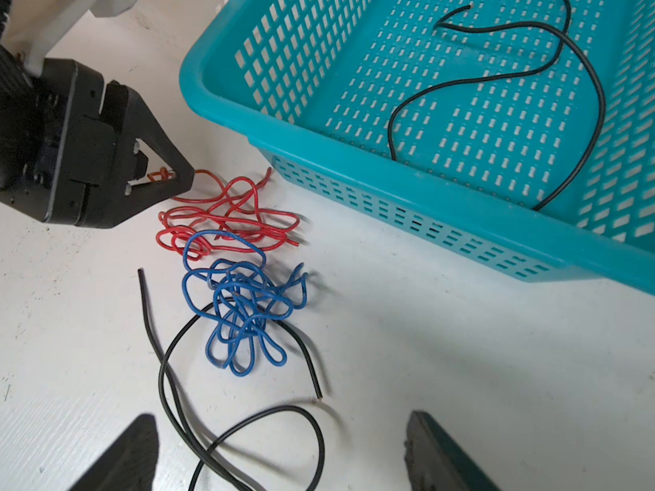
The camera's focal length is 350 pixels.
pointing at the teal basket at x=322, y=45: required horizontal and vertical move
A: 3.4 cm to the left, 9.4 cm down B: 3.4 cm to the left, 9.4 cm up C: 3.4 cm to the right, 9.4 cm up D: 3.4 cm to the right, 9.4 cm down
C
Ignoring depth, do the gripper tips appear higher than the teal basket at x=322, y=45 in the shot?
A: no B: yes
A
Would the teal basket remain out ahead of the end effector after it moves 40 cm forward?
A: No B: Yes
A
